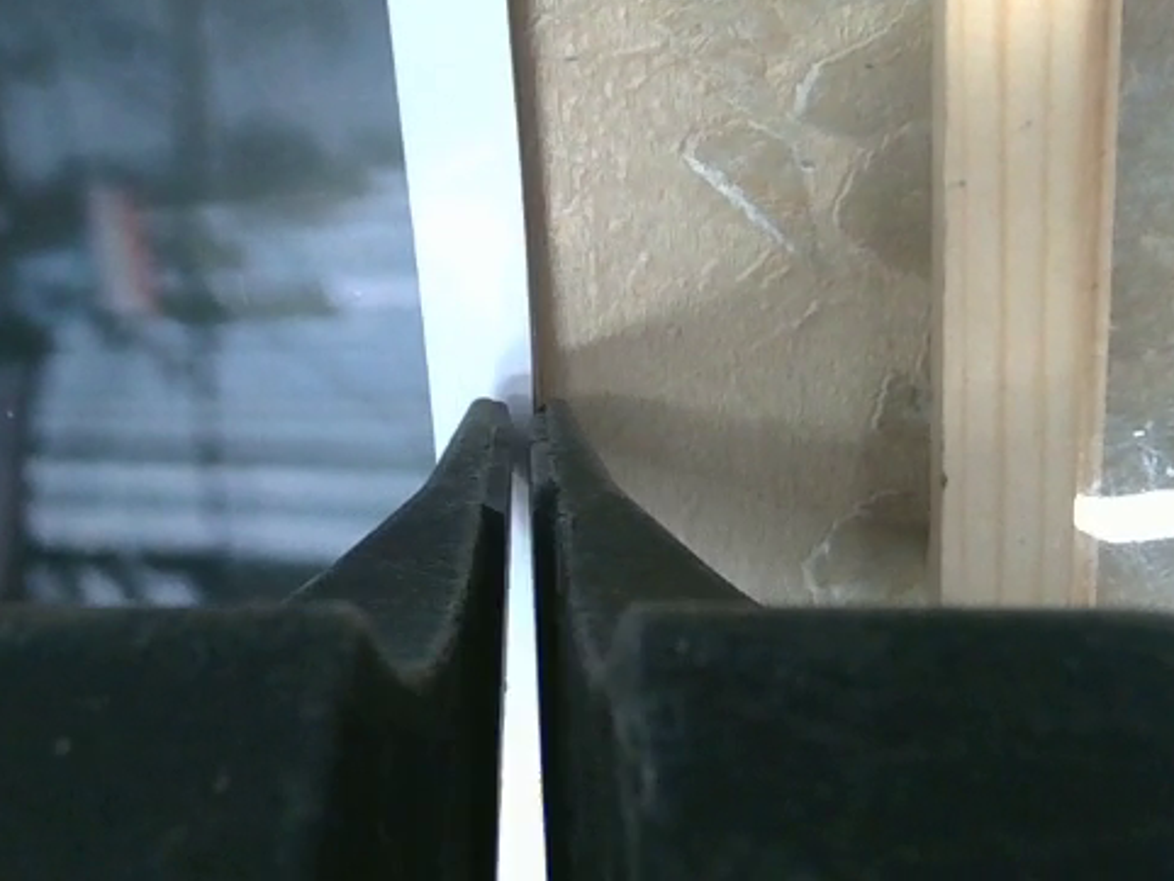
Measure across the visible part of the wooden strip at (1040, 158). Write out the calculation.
True span ~ 1.9 cm
Opposite edges: (936, 157), (1112, 159)
Span in pixels = sqrt((1112 - 936)**2 + (159 - 157)**2) = 176 px
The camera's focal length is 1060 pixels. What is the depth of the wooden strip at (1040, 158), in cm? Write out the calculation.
Distance = focal length * true span / span in pixels = 1060 * 1.9 / 176 = 11.4 cm
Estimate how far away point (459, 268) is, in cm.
15.1
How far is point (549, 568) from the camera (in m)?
0.087
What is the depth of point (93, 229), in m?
0.167
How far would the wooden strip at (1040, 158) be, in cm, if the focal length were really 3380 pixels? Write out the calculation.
Distance = focal length * true span / span in pixels = 3380 * 1.9 / 176 = 36.5 cm
